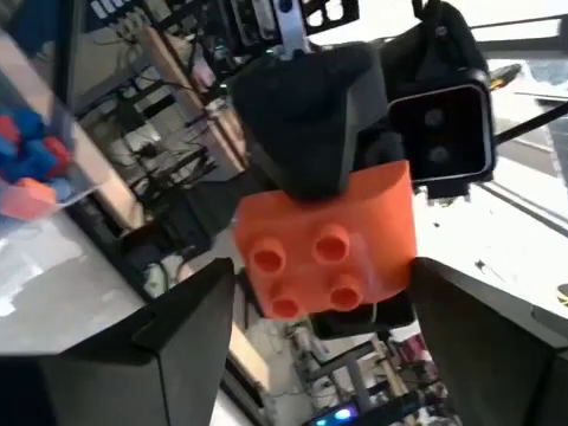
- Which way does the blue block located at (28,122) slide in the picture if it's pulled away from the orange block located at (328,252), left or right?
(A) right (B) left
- B
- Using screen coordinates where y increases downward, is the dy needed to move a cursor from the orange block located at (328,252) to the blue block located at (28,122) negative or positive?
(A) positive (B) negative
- B
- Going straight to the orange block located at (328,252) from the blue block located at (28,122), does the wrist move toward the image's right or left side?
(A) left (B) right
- B
